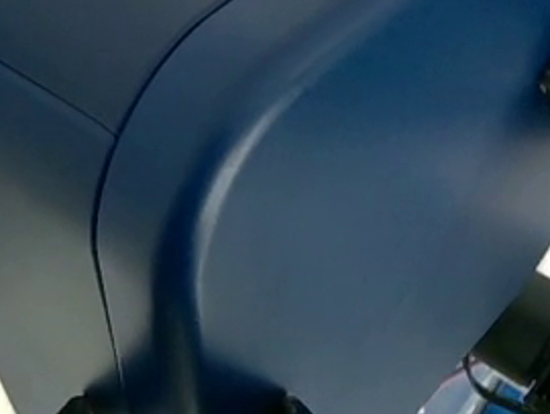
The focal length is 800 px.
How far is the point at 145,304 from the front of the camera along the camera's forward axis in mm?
94

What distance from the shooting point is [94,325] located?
10.7 centimetres

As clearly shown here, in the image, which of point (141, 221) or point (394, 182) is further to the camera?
point (394, 182)

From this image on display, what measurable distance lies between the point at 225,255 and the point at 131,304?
0.013m

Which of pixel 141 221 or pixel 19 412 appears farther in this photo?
pixel 19 412

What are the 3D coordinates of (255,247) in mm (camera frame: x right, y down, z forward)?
(-2, 5, 99)

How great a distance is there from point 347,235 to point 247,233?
0.031m

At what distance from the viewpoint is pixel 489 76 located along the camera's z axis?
5.56 inches

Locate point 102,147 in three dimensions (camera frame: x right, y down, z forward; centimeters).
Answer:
(-1.9, -0.6, 8.7)

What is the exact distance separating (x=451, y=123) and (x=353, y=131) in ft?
0.116

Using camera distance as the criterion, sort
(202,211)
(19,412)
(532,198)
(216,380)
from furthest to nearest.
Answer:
(532,198)
(19,412)
(216,380)
(202,211)

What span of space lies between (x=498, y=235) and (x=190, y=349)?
130 millimetres

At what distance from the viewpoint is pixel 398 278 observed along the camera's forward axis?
0.155 m

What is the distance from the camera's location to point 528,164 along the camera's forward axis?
197 millimetres

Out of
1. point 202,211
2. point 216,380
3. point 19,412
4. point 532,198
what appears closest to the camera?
point 202,211

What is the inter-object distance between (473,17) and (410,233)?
0.042 m

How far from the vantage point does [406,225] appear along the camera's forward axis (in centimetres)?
14.4

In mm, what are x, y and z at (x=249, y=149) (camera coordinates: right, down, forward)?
(-3, -6, 88)

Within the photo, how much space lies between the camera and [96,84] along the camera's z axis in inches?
3.47

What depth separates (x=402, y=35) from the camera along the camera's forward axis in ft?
0.345

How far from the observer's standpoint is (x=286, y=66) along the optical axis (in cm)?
9.0

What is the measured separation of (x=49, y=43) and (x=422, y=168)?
6.8 cm

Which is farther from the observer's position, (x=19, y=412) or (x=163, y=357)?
(x=19, y=412)
